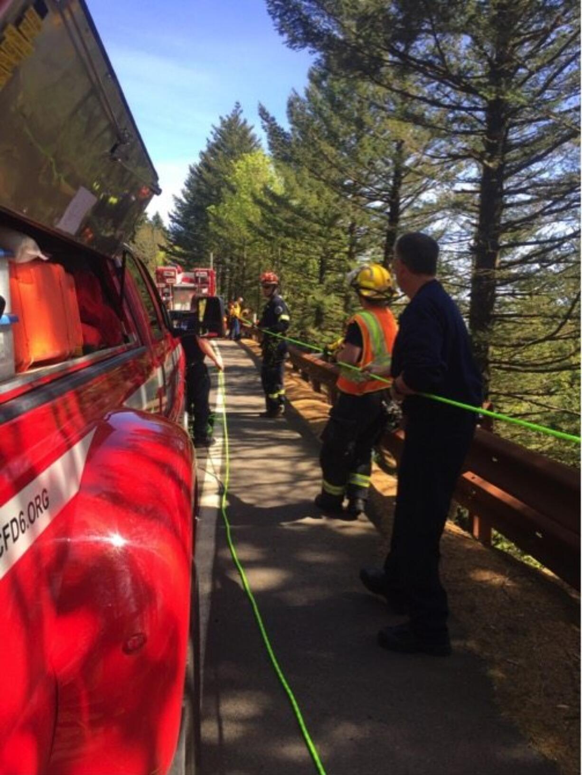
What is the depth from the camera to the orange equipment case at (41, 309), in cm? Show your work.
Edges: (39, 260), (49, 364)
Actual size across the line of sight ≈ 34.0 cm
Size in pixels = √((49 − 39)² + (364 − 260)²) = 104 px
Focal length ≈ 640 px
Depth = focal length × actual size / size in pixels = 640 × 34.0 / 104 = 209.2 cm
